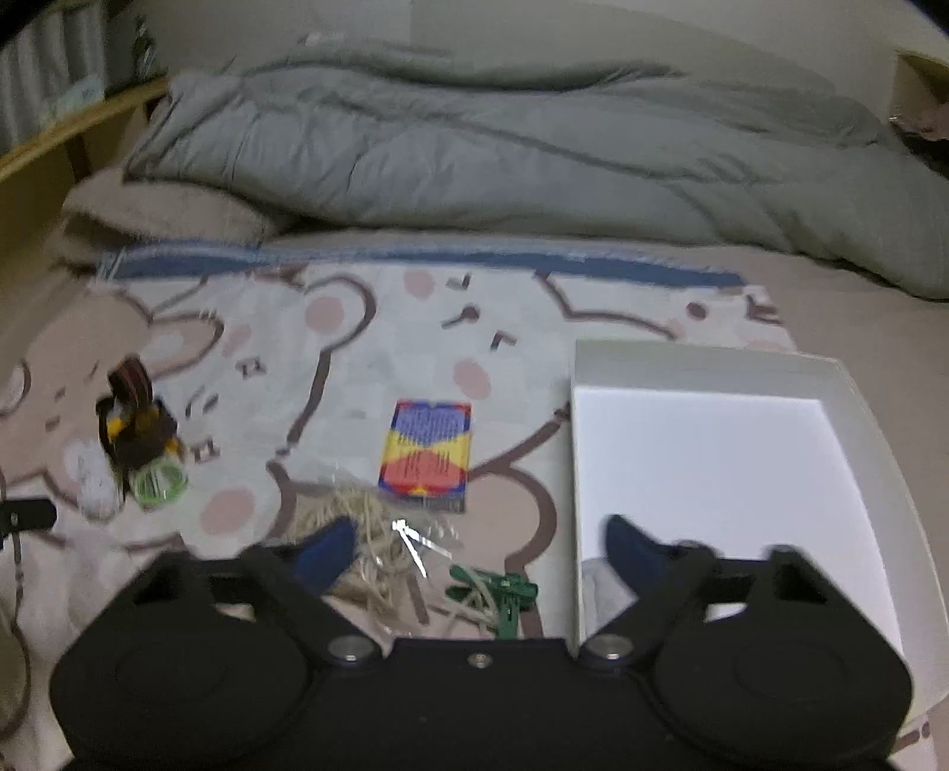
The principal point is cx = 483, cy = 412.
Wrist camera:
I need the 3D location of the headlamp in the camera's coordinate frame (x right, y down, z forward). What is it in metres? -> (-0.264, 0.018, 0.263)
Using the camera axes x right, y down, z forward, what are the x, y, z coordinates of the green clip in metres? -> (0.008, 0.102, 0.231)
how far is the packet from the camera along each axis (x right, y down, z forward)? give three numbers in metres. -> (-0.038, 0.030, 0.305)
